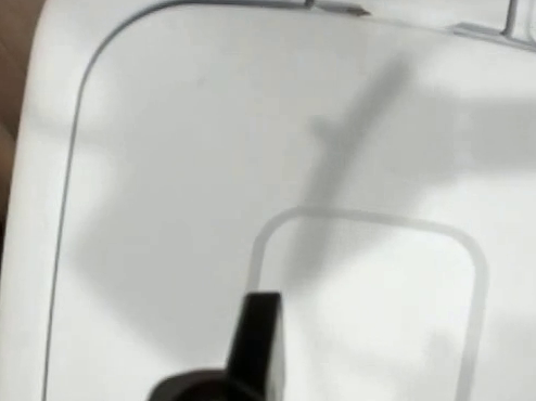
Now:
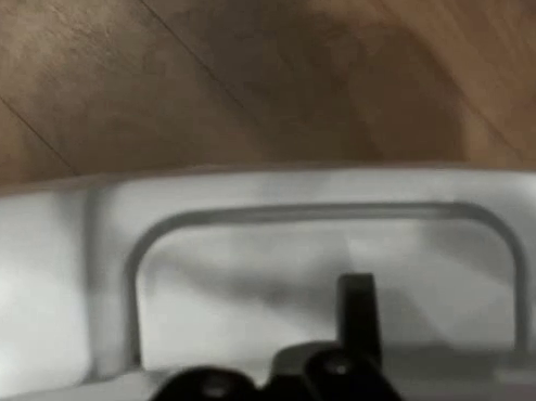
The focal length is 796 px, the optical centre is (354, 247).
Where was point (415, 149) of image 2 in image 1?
hidden
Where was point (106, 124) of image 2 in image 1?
out of view
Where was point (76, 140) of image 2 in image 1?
out of view
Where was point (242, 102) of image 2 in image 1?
out of view
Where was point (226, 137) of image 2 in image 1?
hidden
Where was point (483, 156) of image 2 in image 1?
hidden
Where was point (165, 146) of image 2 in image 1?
hidden
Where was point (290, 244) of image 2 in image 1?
out of view
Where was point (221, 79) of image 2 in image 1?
out of view
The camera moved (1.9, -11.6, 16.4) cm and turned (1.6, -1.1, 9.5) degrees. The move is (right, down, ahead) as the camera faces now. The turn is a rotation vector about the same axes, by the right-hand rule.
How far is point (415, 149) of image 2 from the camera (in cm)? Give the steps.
In image 1: hidden, so can't triangulate
Estimated depth ≈ 75.7 cm
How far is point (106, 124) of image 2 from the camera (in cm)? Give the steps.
In image 1: out of view, so can't triangulate
Estimated depth ≈ 72.5 cm
